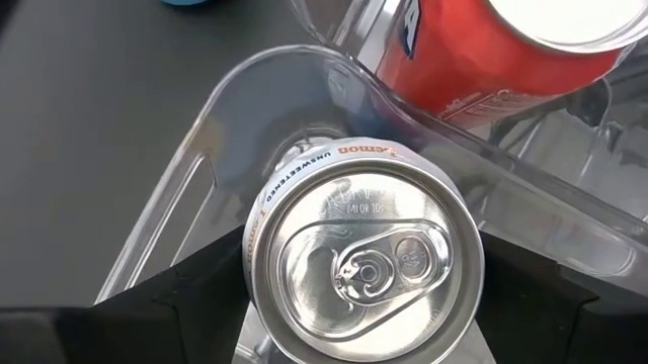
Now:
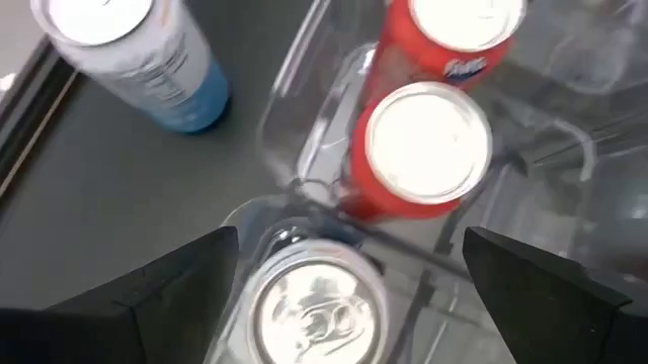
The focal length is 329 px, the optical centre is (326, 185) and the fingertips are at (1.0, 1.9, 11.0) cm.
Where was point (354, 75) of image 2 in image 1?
out of view
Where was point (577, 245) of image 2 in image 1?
out of view
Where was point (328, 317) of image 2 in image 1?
[385, 260]
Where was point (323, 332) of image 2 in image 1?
[378, 283]
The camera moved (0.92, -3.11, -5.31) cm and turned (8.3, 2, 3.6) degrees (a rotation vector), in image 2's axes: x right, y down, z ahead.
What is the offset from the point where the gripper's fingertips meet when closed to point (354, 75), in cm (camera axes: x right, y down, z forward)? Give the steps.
Same point in image 1: out of view, so can't triangulate
Depth: about 28.0 cm
Right of the camera = (x - centre x) * depth / focal length = (354 - 326) * 28.0 / 329 = 2.4 cm
Down from the camera = (y - centre y) * depth / focal length = (75 - 185) * 28.0 / 329 = -9.4 cm
Offset = (right, down, depth) - fingertips = (2.4, -9.4, 28.0) - (1.0, 1.9, 11.0) = (1.4, -11.3, 17.0) cm
Between the fingers? no
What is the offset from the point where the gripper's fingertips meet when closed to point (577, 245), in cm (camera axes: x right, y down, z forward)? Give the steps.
Same point in image 1: out of view, so can't triangulate
Depth: about 26.9 cm
Right of the camera: about 20.8 cm
Down from the camera: about 5.0 cm
Offset = (right, down, depth) - fingertips = (20.8, 5.0, 26.9) - (1.0, 1.9, 11.0) = (19.8, 3.1, 15.9) cm
Between the fingers? no
